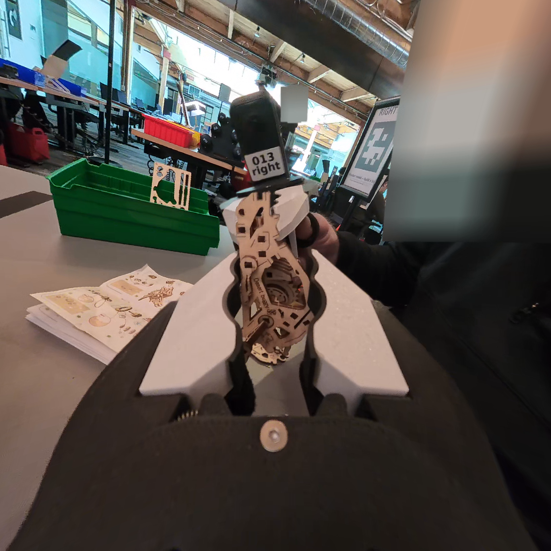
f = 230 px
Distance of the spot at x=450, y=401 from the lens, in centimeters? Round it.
6 centimeters.
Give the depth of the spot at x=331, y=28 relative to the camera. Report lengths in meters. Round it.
3.27 meters.
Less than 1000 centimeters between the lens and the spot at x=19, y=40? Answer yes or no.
Yes.
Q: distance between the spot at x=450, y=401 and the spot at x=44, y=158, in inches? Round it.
156 inches.
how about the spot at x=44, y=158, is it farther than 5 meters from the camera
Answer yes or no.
No.
